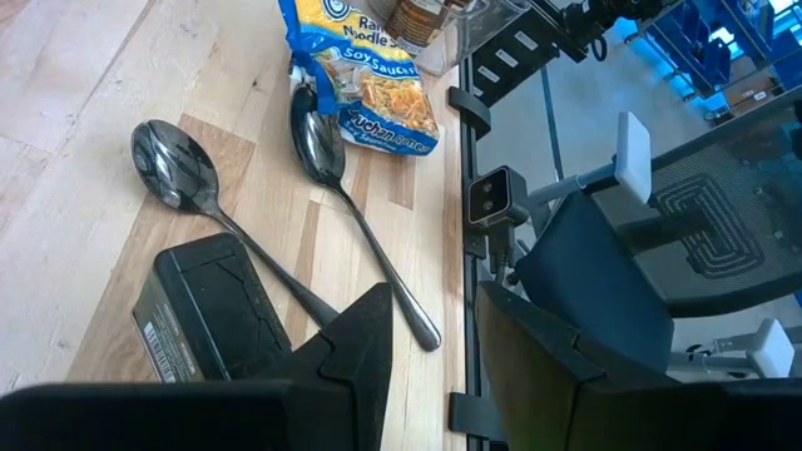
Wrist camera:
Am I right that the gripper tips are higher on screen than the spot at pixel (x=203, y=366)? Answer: Yes.
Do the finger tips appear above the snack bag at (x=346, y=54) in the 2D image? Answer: No.
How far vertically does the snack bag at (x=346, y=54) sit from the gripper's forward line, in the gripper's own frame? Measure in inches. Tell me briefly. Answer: Should be 2.9 inches up.
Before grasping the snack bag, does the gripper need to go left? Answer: yes
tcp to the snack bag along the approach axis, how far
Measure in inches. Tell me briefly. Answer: Around 8.8 inches to go.
